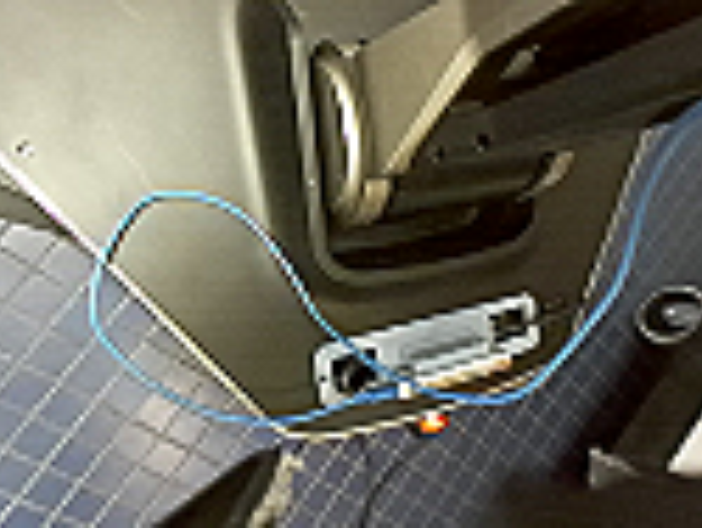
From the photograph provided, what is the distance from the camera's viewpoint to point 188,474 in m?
0.720

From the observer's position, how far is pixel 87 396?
647mm

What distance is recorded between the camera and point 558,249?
485mm

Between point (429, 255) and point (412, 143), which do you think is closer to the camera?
point (412, 143)

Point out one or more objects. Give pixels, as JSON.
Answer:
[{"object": "blue cable", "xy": [171, 233]}]

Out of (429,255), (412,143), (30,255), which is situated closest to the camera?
(412,143)

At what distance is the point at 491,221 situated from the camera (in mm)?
467

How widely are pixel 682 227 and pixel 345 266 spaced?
3.296ft

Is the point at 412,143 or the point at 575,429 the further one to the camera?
the point at 575,429

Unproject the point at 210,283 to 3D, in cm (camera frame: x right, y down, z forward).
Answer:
(-10.1, 1.4, 36.2)

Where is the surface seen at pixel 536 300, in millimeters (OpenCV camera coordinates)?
(177, 35, 482)

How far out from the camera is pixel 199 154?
1.163 feet

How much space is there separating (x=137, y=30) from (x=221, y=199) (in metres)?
0.122

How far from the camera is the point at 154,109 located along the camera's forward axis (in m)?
0.342

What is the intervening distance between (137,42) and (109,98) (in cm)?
4.2

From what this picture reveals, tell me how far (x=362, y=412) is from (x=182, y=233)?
20.3 cm

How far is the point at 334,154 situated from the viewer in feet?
1.095

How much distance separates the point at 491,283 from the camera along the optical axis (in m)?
0.458
